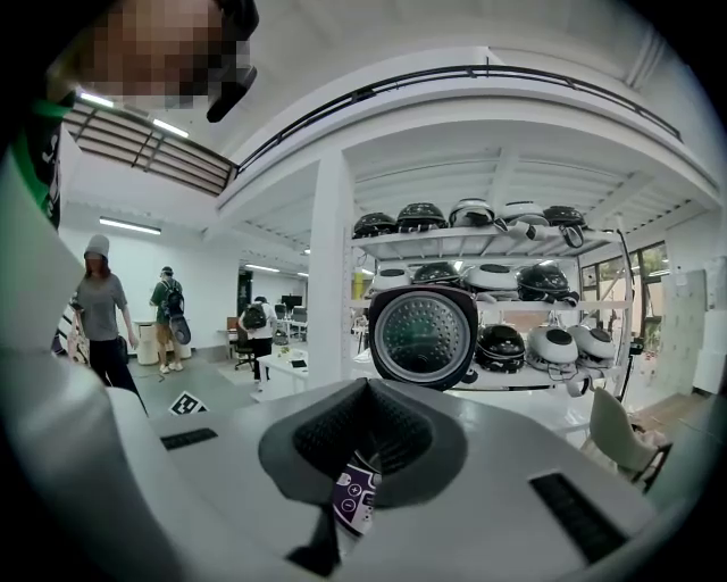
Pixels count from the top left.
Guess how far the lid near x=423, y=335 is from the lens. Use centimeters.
41.5 cm
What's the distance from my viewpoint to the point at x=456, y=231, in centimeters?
91.0 cm
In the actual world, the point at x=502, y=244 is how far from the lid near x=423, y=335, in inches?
46.3 in
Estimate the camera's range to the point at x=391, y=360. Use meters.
0.442 m
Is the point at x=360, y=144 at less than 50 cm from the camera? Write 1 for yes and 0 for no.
0
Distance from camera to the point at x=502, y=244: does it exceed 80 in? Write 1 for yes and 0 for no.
0
